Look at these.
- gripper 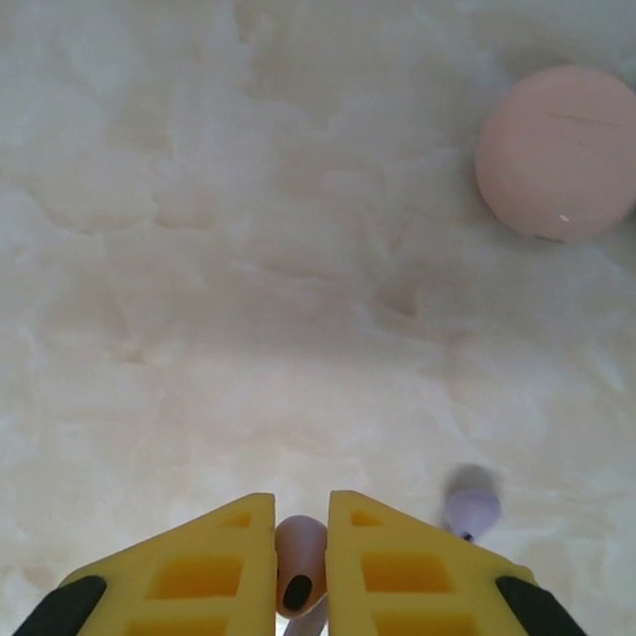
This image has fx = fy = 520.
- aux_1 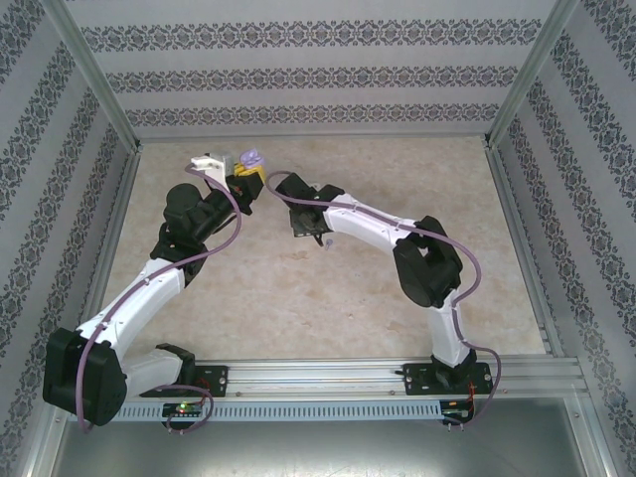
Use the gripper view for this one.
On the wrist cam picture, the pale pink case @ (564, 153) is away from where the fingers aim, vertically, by 0.053 meters up.
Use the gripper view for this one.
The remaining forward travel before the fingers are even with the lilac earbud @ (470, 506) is 0.046 meters.
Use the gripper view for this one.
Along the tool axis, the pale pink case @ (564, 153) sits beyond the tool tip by 0.082 meters.
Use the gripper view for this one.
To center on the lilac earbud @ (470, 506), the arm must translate right.
